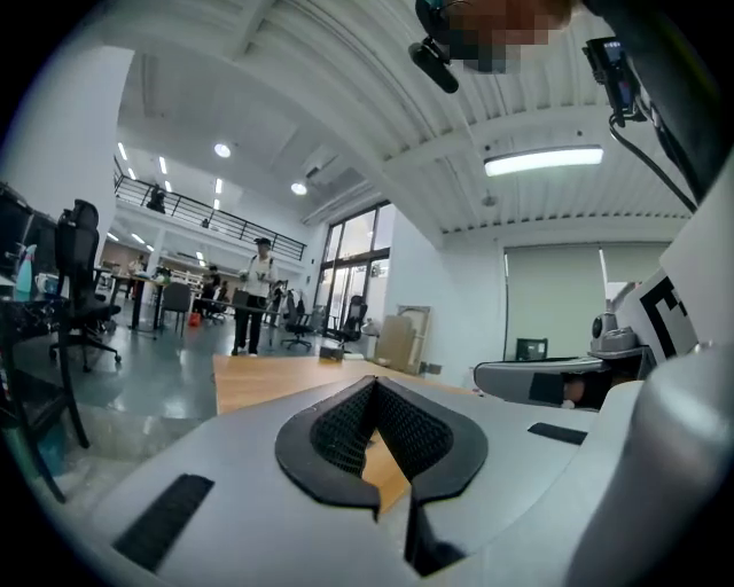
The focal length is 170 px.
When pixel [379, 257] and pixel [273, 224] are compared by camera distance, the farther is pixel [273, 224].
From the lens, pixel [290, 349] is about 3.00 metres away.
Measured from the camera, pixel [444, 211] is 2.58 metres away.
Pixel [282, 256] sits 6.13 metres from the camera.
In this image, the depth of pixel [484, 255] is roughly 2.78 metres.
The direct distance between pixel [484, 255] and pixel [379, 257] works out to 2.66 metres.
Along the camera's viewing axis, pixel [419, 370] is 2.83 metres out.
